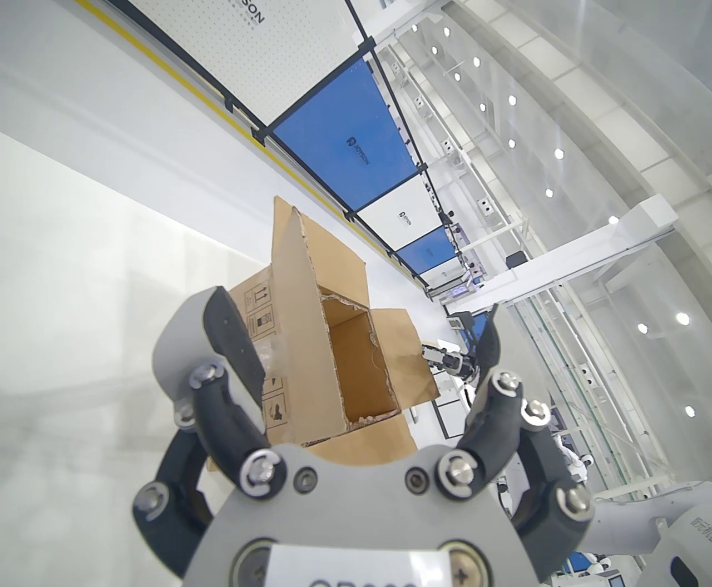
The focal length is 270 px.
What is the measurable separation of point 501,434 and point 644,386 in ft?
24.211

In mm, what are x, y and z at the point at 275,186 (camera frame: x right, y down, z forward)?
(-651, -829, 2022)

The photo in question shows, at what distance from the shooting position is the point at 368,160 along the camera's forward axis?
2558 millimetres

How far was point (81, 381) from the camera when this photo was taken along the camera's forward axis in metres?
0.267

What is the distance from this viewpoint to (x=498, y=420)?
7.2 cm

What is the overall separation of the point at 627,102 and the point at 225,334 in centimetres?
625.0

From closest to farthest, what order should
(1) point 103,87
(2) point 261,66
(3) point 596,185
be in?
(1) point 103,87 → (2) point 261,66 → (3) point 596,185

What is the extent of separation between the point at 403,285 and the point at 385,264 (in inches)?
23.40

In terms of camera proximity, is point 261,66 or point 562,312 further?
point 562,312

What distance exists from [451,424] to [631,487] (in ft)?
16.412

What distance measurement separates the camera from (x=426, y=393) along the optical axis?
588mm

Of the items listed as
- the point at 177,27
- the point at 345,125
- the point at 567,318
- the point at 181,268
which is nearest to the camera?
the point at 181,268

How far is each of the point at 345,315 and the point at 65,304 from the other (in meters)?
0.436

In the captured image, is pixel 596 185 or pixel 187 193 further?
pixel 596 185

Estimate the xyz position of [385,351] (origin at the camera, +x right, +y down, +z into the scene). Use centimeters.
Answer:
(5.6, 12.1, 56.7)

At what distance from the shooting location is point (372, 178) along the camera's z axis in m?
2.755

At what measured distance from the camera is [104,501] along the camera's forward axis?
0.240m

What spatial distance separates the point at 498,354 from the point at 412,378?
514 millimetres

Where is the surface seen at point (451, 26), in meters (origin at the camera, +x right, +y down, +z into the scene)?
(1.995, -5.863, 5.427)

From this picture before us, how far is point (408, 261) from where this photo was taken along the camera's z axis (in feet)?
14.291

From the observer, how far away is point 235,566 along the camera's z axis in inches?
1.89

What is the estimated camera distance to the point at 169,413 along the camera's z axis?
329mm
